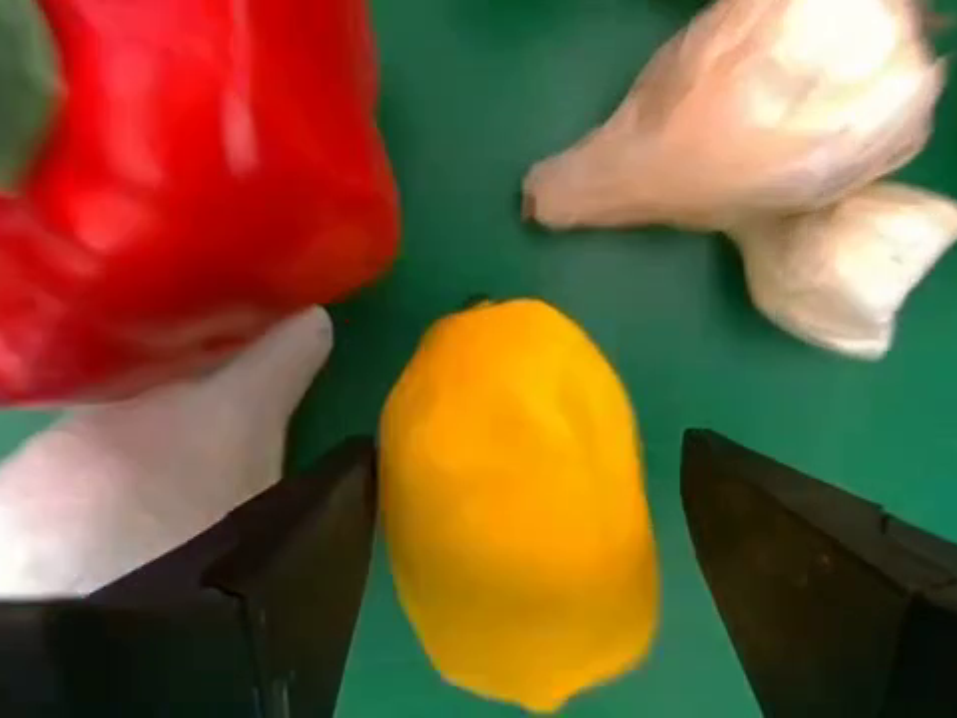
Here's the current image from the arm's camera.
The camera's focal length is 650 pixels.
Viewed from the camera, which direction does the glossy red pepper at pixel (198, 220) move if it trades places with the yellow lemon at pixel (517, 517): right or left?
1) left
2) right
2
From the camera's view, to catch the white garlic bulb at pixel (840, 260) before it topples sideways into the glossy red pepper at pixel (198, 220), put the support on its right or left side?
1) left
2) right
1
If this photo were rotated 180 degrees, which side of the white garlic bulb at pixel (840, 260) would the yellow lemon at pixel (517, 517) be on: left or right?
1) left
2) right
2
A caption banner slides in from one edge of the photo. From which edge, bottom or top, must it come to cover the yellow lemon at pixel (517, 517) before the glossy red pepper at pixel (198, 220)?
1) bottom
2) top
1
If a photographer sorted just the yellow lemon at pixel (517, 517) and the glossy red pepper at pixel (198, 220) into near and far layers, would the yellow lemon at pixel (517, 517) go in the background or the foreground?
1) the foreground
2) the background
2
